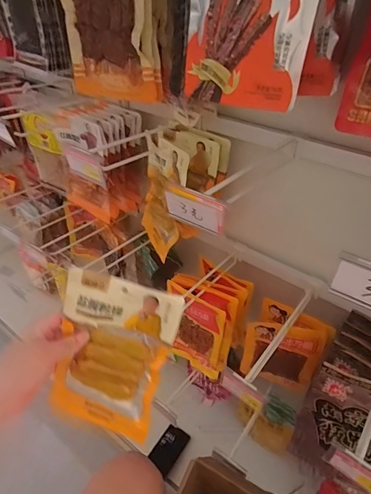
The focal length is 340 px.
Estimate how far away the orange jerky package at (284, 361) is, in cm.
71.4
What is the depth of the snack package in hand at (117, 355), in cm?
46.4
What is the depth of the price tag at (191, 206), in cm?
38.9
